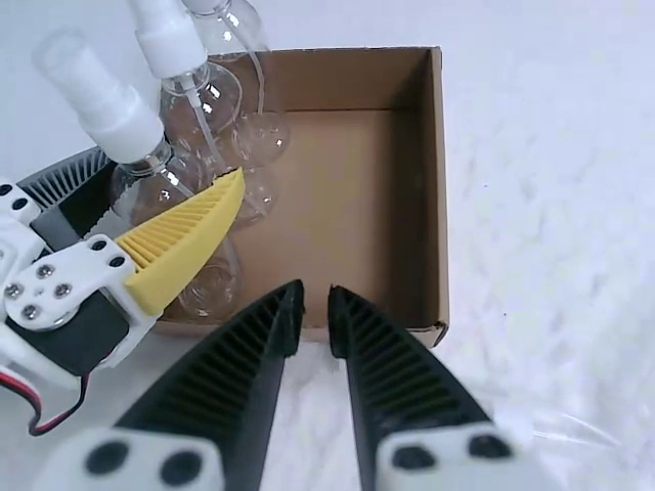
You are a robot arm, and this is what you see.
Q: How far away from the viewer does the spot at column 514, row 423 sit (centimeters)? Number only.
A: 22.9
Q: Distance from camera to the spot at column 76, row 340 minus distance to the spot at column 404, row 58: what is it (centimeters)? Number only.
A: -12.2
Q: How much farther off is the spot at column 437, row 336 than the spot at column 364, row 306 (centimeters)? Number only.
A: 9.0
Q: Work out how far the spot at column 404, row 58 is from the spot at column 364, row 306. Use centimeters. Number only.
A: 20.2
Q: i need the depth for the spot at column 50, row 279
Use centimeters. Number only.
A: 15.4
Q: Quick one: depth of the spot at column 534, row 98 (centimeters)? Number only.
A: 31.4
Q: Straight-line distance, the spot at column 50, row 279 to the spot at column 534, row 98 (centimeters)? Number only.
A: 30.0
